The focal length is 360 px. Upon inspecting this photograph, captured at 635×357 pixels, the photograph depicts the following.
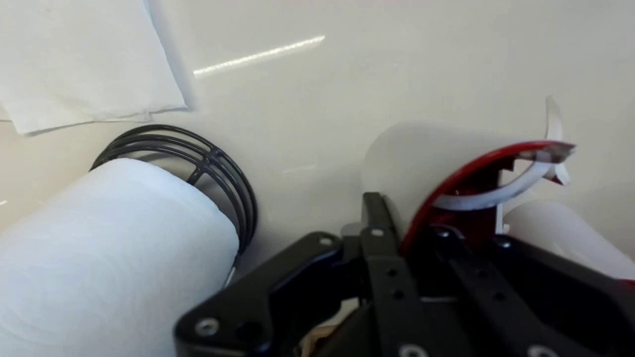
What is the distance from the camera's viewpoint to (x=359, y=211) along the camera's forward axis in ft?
1.175

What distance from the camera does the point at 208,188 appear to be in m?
0.355

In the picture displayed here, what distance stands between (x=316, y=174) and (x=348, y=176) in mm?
30

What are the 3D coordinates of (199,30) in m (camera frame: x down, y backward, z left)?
(-0.121, -0.296, 0.098)

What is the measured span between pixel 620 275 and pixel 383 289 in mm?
237

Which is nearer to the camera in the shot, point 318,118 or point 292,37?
point 292,37

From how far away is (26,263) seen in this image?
0.198 meters

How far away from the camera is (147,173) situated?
0.285 meters

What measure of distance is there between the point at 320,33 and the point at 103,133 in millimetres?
222

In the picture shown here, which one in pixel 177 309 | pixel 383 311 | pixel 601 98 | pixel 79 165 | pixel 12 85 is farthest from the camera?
pixel 79 165

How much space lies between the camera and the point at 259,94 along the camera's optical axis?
1.031 ft

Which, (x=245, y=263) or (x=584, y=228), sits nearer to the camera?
(x=584, y=228)

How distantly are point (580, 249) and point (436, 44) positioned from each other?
0.186m

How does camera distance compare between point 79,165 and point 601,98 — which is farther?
point 79,165

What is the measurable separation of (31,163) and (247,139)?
0.226 metres

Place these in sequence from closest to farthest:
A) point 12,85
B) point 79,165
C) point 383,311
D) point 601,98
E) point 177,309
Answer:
point 383,311 < point 177,309 < point 601,98 < point 12,85 < point 79,165

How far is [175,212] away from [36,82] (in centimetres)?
18.6

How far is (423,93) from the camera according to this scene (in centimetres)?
30.0

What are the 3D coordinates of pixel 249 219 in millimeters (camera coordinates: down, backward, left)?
(39, -355, 69)

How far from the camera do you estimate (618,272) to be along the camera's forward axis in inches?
9.51

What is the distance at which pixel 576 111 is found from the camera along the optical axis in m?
0.294

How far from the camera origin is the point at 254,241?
0.389 m

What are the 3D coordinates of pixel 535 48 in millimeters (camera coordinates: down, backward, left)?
(-99, -276, -163)
